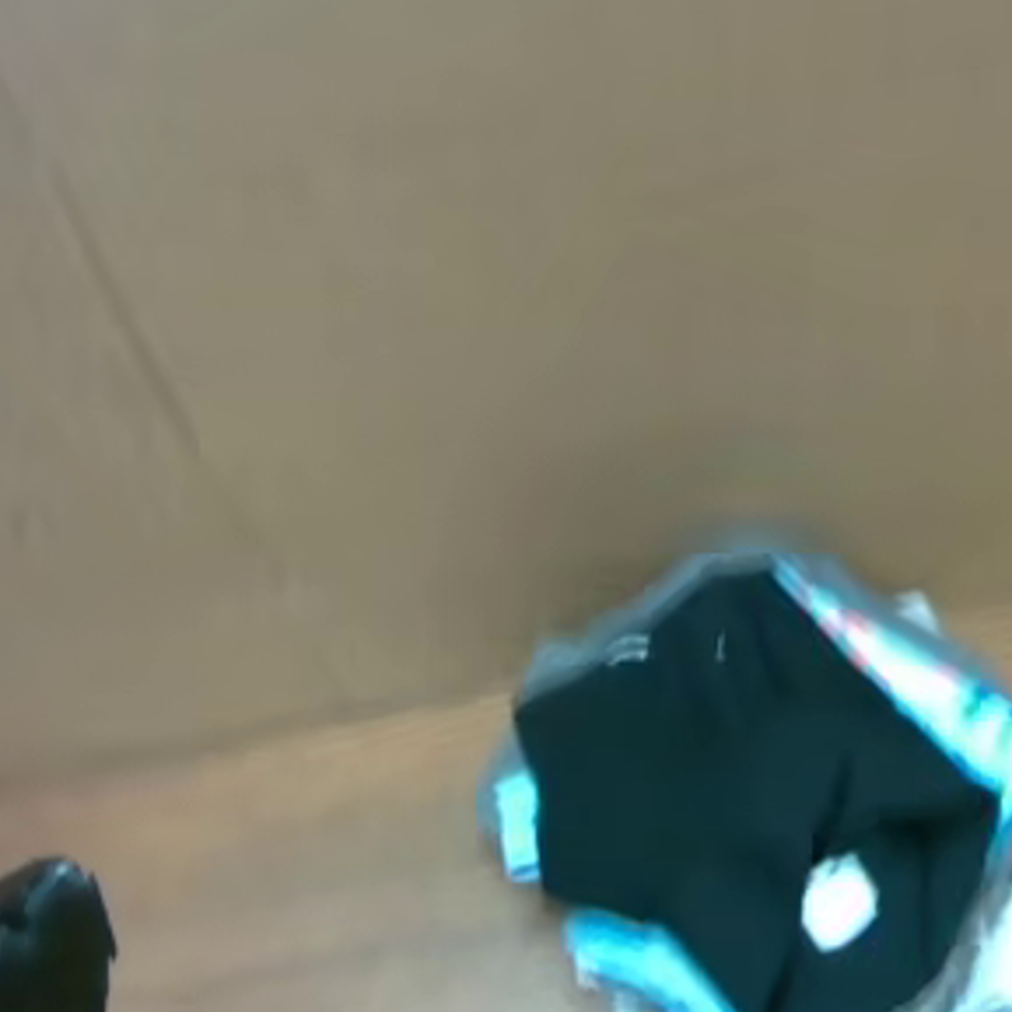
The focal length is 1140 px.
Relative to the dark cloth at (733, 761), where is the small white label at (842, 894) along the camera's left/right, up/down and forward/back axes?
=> 4.5 cm to the right, 5.3 cm down, 2.5 cm back
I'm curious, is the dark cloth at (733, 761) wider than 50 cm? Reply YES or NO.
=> NO
